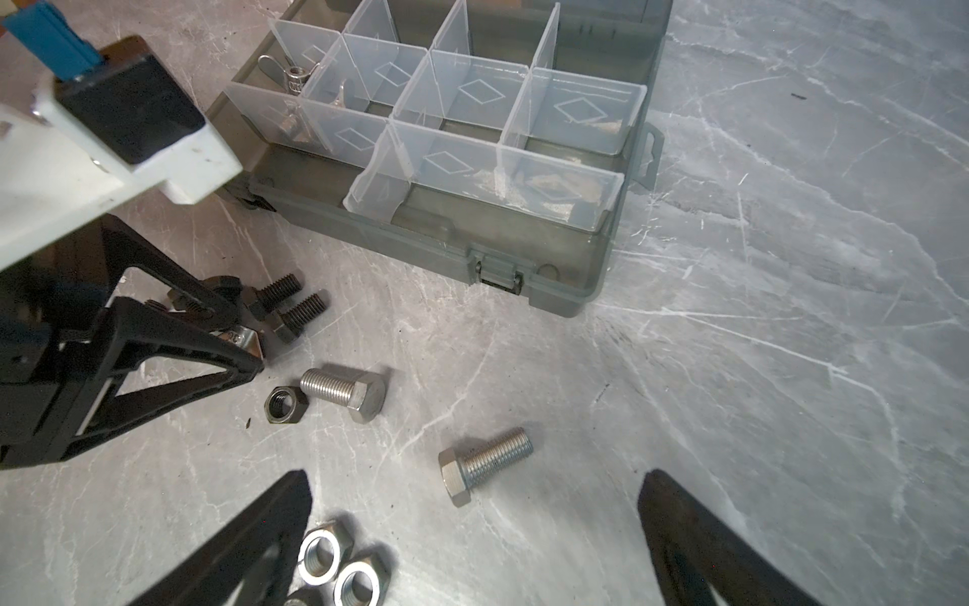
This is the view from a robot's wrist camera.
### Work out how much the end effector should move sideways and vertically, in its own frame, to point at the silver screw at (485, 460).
8 mm to the right, then 69 mm down

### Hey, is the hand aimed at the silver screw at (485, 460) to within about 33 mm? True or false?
false

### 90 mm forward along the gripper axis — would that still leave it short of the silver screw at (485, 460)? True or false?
false

